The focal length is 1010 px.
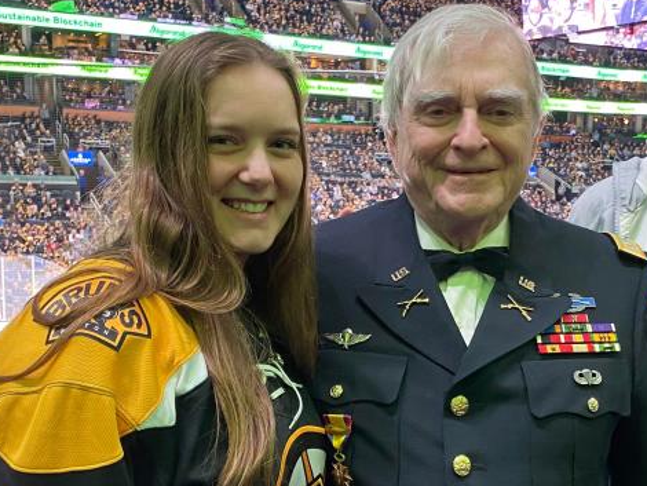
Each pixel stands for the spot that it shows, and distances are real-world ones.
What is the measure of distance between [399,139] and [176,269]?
0.46 m

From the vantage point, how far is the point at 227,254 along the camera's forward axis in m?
1.50

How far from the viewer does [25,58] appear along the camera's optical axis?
2590 centimetres

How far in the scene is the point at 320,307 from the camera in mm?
1725

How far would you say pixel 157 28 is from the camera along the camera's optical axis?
27.8 metres

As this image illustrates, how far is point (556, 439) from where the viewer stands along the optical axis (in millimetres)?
1569

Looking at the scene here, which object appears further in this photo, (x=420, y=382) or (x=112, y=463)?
(x=420, y=382)

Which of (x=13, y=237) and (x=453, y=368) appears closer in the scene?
(x=453, y=368)

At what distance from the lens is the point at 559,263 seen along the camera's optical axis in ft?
5.68

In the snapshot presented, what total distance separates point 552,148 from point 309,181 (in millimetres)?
35076

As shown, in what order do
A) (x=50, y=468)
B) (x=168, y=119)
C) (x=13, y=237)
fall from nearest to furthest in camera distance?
1. (x=50, y=468)
2. (x=168, y=119)
3. (x=13, y=237)

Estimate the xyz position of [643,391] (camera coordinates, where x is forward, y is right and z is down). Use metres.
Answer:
(1.66, 0.54, 0.25)

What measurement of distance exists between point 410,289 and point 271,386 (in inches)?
12.1

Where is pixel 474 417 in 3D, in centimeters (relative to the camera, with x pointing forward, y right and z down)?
(157, 24, 28)

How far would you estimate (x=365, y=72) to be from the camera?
31.7m

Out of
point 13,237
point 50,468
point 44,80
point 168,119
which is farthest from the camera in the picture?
point 44,80

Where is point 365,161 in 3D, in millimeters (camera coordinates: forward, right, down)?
(30215, 1261, -2365)

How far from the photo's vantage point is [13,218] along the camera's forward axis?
21321 millimetres

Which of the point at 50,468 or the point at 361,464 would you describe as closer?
the point at 50,468

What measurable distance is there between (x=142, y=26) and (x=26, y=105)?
11.9ft

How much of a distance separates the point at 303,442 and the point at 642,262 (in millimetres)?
710

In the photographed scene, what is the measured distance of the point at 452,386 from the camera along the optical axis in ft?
5.16

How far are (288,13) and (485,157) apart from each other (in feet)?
104
